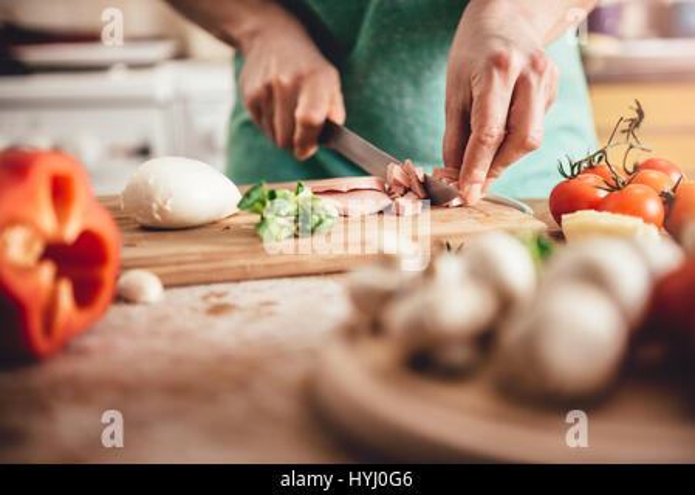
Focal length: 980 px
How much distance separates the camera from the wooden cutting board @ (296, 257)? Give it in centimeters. approximately 62.3 centimeters
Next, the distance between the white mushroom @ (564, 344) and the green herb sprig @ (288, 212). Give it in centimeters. approximately 29.0 centimeters
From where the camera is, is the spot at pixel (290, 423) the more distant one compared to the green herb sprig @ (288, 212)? no
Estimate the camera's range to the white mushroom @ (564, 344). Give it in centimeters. approximately 40.8 centimeters
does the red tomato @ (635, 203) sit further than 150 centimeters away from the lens no
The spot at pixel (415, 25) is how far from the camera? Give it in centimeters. approximately 87.2 centimeters
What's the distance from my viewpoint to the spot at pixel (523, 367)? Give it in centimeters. approximately 41.3 centimeters
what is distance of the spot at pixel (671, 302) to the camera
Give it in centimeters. approximately 43.5 centimeters
